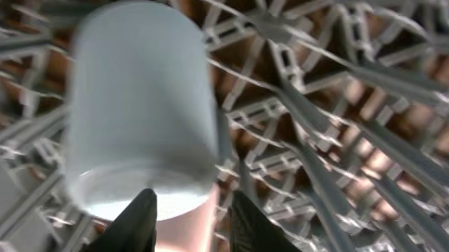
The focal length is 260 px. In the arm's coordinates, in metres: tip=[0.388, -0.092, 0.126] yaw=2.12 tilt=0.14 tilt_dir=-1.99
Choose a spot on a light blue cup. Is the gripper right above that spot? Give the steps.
Light blue cup: at (137, 101)
Spot straight below the gripper: (192, 186)
Gap right in the image ≈ -0.024 m
Gap up in the image ≈ 0.032 m
Image right, in the arm's axes = (cos(yaw), sin(yaw)) = (cos(2.12), sin(2.12)) = (-0.522, 0.853)
Image up, in the arm's axes = (-sin(yaw), cos(yaw)) = (-0.853, -0.522)
Move = gap right × image right + gap up × image up = -0.024 × (-0.522, 0.853) + 0.032 × (-0.853, -0.522) = (-0.015, -0.037) m
Goal = tip + move = (0.388, -0.092) + (-0.015, -0.037) = (0.373, -0.129) m
Length of the move = √((-0.015)² + (-0.037)²) = 0.040 m
Lined up (within 0.02 m)? 0.040 ≥ 0.02, so no
